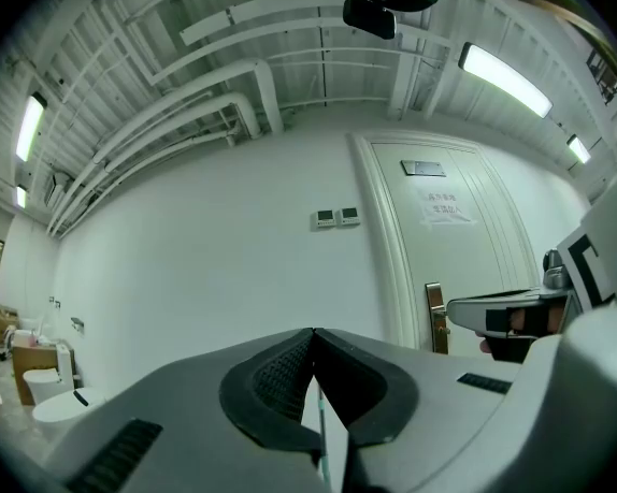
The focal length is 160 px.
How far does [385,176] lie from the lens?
0.833m

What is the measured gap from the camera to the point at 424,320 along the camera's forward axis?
22.48 inches

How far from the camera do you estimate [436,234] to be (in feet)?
2.256

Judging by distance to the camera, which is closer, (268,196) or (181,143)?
(268,196)

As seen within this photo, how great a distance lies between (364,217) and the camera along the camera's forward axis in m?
0.749

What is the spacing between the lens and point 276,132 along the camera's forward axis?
1058 mm

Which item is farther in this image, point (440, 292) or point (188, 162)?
point (188, 162)

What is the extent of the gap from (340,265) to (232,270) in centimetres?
50.2

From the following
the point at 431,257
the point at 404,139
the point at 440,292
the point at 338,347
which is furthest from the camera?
the point at 404,139

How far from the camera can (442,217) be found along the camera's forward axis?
715 mm

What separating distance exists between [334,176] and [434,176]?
63.3 cm

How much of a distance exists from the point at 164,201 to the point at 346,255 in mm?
1362

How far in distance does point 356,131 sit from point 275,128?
0.574 meters

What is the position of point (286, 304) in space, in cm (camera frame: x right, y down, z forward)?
(-9.3, 24.3, 65.2)

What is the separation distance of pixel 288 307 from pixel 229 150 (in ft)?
3.911

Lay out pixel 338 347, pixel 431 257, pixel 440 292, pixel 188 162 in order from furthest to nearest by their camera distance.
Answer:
pixel 188 162 > pixel 431 257 > pixel 440 292 > pixel 338 347

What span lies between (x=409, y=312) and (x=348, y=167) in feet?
2.665

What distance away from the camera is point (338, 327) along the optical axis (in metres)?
0.597

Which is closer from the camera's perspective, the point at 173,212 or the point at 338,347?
the point at 338,347

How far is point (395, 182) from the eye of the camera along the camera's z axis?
2.676 ft

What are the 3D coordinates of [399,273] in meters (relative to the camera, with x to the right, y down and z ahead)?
(0.391, 0.115, 0.639)

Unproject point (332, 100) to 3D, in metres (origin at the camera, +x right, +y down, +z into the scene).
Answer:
(0.177, -1.110, 0.985)

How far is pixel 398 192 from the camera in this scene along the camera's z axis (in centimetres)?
78.9
